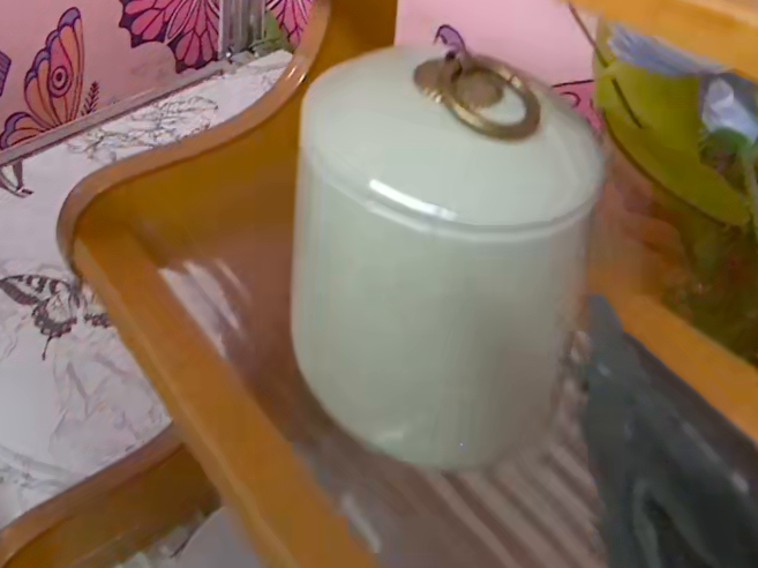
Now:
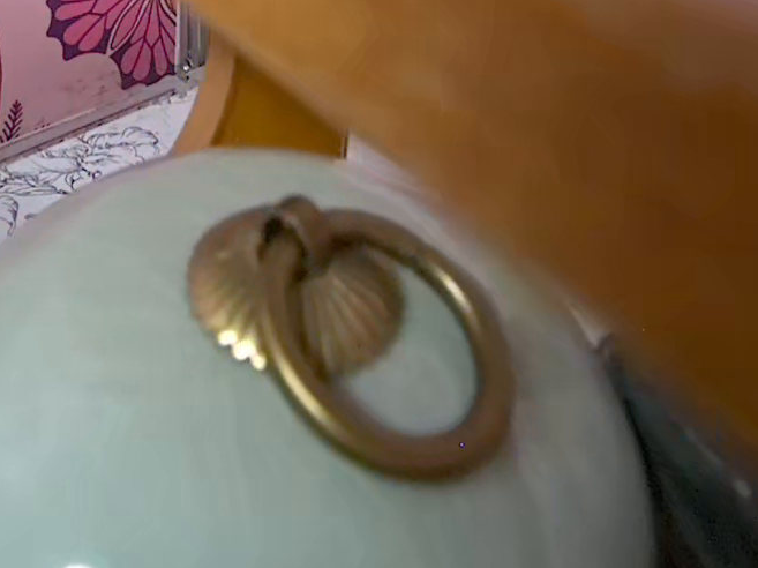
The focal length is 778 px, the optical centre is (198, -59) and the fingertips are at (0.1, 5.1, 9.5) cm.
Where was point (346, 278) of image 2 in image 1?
[478, 79]
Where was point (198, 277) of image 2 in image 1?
[418, 78]
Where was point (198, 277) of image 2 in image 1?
[418, 78]
